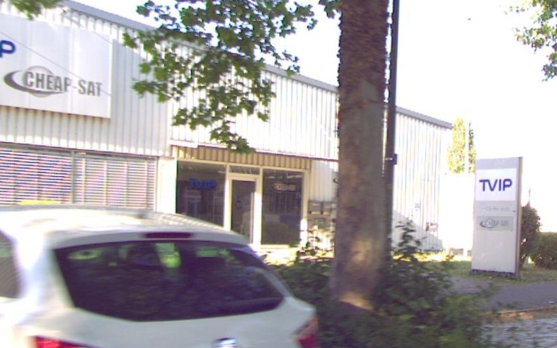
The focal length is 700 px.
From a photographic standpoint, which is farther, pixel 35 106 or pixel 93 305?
pixel 35 106

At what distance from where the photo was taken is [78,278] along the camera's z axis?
3.03 m

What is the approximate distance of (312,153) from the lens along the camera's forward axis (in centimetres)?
2246

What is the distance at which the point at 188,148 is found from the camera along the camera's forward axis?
65.6 ft

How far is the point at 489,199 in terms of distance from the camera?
52.0 ft

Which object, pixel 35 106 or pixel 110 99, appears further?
pixel 110 99

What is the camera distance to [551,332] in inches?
347

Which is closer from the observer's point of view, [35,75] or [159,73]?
[159,73]

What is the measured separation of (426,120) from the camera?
25.9m

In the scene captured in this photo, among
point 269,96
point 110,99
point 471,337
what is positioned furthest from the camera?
point 110,99

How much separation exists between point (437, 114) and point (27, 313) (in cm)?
2533

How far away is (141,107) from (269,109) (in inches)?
366

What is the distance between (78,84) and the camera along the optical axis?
1810 cm

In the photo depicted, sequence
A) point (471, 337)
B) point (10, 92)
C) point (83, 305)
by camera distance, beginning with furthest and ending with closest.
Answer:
1. point (10, 92)
2. point (471, 337)
3. point (83, 305)

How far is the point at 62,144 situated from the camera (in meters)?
18.0

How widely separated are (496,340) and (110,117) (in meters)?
13.1

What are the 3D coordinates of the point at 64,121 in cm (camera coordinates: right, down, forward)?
(-527, -123, 1797)

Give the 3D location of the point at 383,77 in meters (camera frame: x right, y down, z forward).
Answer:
(0.91, -0.79, 6.01)

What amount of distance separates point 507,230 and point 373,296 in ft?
35.0

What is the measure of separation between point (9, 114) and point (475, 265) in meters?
11.5

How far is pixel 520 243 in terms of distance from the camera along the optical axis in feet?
49.6

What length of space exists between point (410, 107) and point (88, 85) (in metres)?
11.9

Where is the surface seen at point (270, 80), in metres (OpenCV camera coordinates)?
(-0.09, -1.29, 10.47)
